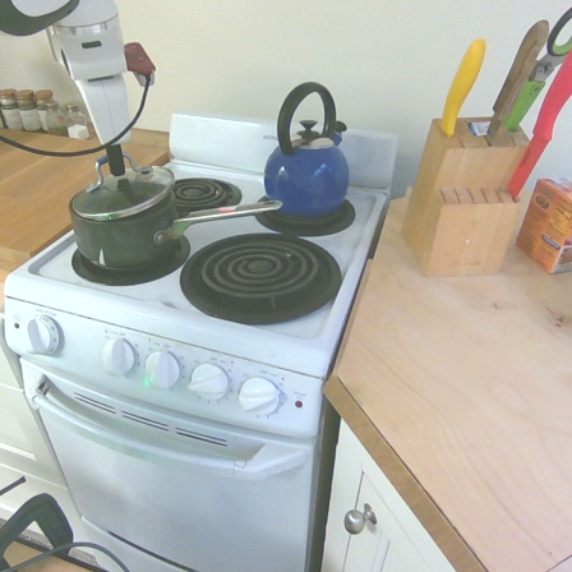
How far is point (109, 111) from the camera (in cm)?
57.1
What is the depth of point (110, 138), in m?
0.590
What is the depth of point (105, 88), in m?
0.561
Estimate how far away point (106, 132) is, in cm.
58.3
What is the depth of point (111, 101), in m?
0.567
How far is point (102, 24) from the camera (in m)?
0.564
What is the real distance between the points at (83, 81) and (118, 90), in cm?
3.8
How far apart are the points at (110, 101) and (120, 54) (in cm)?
5.3
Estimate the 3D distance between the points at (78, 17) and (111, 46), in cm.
4.4
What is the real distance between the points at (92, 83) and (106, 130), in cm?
5.3
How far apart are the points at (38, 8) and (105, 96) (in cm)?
10.6
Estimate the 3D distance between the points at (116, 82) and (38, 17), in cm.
10.1
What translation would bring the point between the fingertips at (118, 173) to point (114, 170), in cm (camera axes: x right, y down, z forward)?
-0.1, -0.1, -1.5
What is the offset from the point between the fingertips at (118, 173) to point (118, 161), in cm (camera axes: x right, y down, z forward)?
0.7, -1.2, -2.4
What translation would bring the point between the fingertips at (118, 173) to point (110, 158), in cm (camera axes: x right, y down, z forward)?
-0.2, -1.4, -3.3
